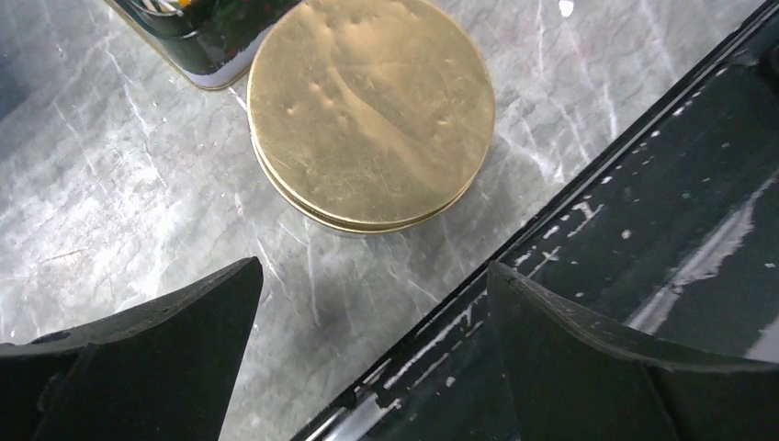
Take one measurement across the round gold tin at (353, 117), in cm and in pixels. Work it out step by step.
Real size ≈ 8.1 cm
Endpoints: (248, 117), (494, 117)
Size in the image = 494 - 248 = 246 px
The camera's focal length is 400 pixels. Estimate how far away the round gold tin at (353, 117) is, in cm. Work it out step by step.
Depth = focal length · real size / size in the image = 400 · 8.1 / 246 = 13.2 cm
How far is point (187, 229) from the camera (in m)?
0.182
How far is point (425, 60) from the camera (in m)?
0.134
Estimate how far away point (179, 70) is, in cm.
18.8
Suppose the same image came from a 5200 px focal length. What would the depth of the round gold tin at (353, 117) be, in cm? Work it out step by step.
Depth = focal length · real size / size in the image = 5200 · 8.1 / 246 = 171.2 cm
